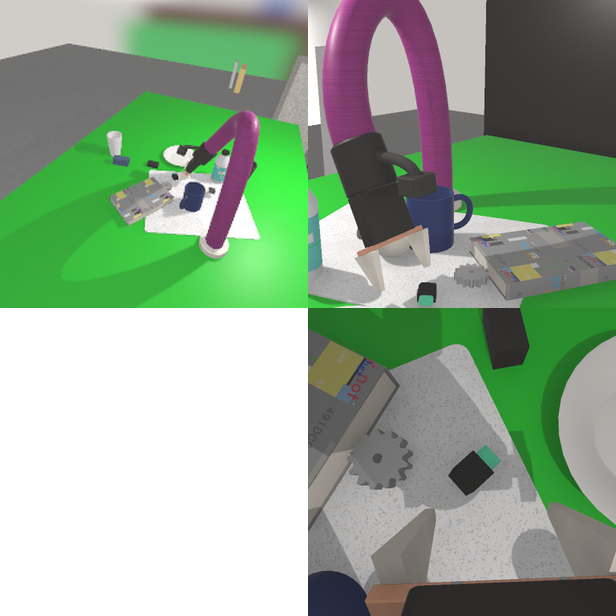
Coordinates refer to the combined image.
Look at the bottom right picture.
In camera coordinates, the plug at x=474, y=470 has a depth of 0.118 m.
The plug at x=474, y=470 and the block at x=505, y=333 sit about 0.109 m from each other.
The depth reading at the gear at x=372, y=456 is 0.128 m.
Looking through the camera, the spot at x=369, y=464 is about 0.127 m away.
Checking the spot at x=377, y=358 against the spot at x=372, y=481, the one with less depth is the spot at x=372, y=481.
